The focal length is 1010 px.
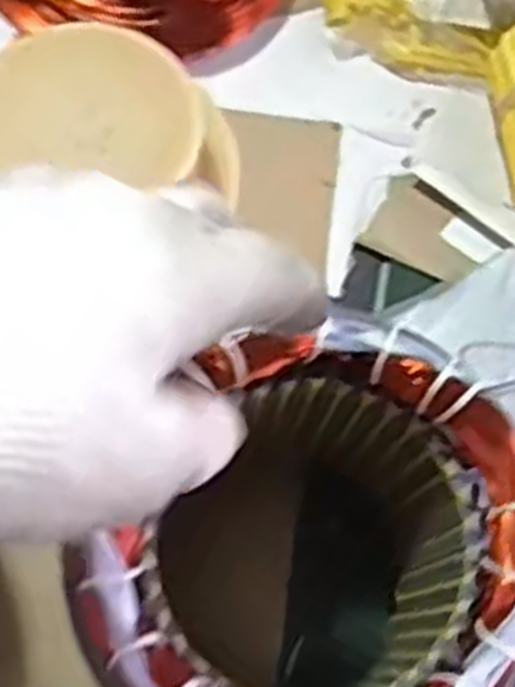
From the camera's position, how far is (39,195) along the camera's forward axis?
7.80 inches

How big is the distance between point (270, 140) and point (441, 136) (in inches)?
3.37

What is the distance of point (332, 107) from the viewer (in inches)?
20.49

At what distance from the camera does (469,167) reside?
0.512 meters

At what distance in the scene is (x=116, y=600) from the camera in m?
0.285

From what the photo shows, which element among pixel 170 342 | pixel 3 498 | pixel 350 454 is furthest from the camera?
pixel 350 454

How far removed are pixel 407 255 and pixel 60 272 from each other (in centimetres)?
33.0

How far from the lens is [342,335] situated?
311 millimetres

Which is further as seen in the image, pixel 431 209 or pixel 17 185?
pixel 431 209

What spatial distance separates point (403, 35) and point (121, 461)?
404mm

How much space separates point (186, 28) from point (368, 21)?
0.093 m

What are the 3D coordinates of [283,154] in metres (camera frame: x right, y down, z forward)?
(0.013, -0.096, 0.523)

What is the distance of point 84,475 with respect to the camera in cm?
17.0

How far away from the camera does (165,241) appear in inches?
7.41

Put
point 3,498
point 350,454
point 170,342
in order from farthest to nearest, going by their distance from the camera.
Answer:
point 350,454 > point 170,342 > point 3,498

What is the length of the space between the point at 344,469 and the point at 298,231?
0.445 ft

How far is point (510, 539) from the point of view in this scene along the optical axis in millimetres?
297

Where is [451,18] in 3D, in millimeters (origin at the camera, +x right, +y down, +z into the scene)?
(97, -162, 522)

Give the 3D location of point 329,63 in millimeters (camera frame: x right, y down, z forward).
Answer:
(37, -143, 529)

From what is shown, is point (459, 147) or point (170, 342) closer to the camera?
point (170, 342)

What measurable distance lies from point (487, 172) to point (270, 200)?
0.358 ft

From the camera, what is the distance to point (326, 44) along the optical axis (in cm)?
53.3
